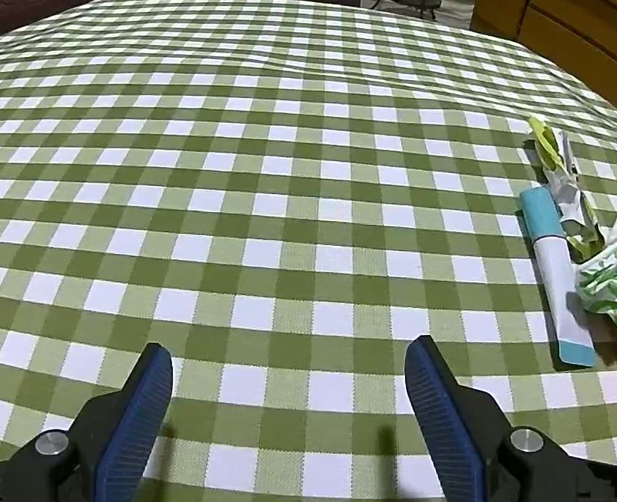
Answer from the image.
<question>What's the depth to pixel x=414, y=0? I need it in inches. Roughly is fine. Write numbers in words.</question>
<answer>sixty-six inches</answer>
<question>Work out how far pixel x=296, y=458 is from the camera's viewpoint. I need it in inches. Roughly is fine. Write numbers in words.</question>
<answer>five inches</answer>
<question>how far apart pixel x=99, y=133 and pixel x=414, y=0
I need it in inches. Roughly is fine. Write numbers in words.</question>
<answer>seventy-three inches</answer>
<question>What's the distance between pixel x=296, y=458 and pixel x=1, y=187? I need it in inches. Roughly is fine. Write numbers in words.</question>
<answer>seven inches</answer>
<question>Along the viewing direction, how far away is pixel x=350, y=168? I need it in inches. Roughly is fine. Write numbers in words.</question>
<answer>eight inches</answer>
